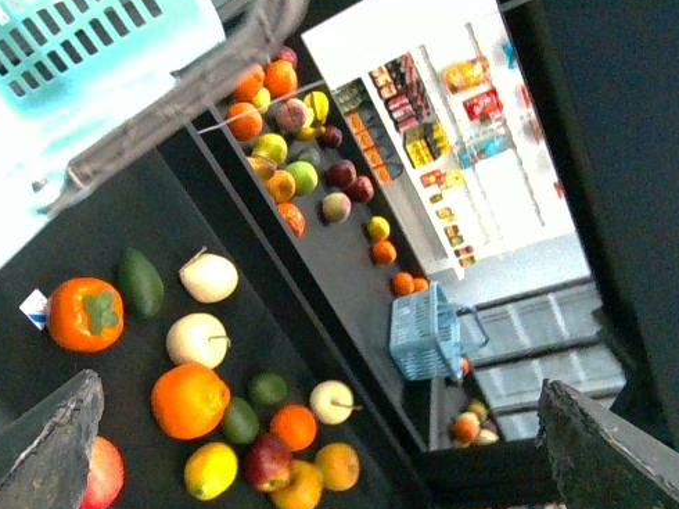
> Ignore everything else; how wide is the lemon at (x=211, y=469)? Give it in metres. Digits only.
0.077
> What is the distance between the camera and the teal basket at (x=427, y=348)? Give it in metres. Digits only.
1.609
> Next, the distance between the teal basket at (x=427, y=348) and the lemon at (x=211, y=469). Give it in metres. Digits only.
1.049
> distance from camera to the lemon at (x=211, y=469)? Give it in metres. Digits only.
0.709
